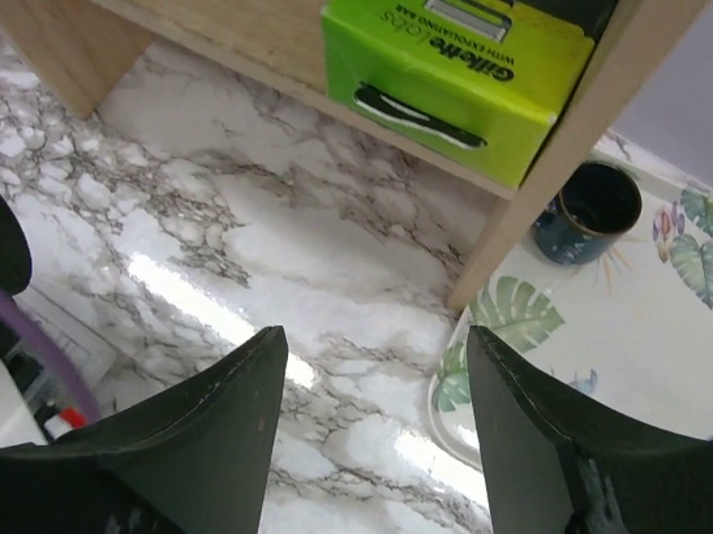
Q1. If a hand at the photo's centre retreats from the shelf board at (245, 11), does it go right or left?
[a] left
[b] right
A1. [b]

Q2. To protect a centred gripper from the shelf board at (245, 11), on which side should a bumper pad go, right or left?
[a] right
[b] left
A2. [b]

